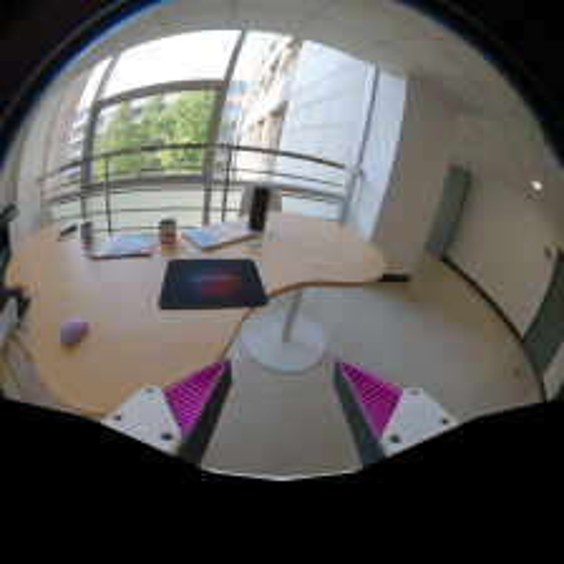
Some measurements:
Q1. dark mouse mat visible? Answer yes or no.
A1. Yes

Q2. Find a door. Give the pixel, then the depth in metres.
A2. (446,215), 3.56 m

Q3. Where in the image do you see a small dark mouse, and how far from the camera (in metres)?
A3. I don't see the small dark mouse anywhere in the frame.

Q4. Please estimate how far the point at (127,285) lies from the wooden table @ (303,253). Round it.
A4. The distance of the point at (127,285) from the wooden table @ (303,253) is about 0.68 m.

